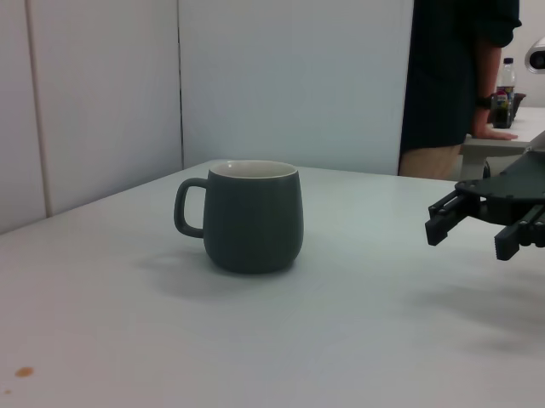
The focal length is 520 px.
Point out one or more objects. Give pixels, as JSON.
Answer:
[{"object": "person", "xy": [456, 85]}]

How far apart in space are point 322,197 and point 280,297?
12.30 inches

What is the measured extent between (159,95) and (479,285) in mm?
561

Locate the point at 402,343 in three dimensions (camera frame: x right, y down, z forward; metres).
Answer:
(0.091, 0.093, 0.352)

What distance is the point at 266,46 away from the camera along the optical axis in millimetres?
828

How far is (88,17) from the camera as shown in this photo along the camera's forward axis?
63.0cm

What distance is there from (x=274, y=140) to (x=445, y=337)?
1.841ft

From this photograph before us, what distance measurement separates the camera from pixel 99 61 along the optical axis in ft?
2.166

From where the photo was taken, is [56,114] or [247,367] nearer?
[247,367]

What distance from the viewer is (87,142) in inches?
25.88

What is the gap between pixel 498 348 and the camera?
348mm

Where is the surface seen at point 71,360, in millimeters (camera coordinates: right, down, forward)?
(-122, 97, 329)

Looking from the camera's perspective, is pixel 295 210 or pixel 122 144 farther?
pixel 122 144

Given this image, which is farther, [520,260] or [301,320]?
[520,260]

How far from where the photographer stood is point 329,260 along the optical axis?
0.492m

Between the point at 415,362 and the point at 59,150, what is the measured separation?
46.6 cm

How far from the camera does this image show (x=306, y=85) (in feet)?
2.722

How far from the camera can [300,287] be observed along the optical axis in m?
0.434
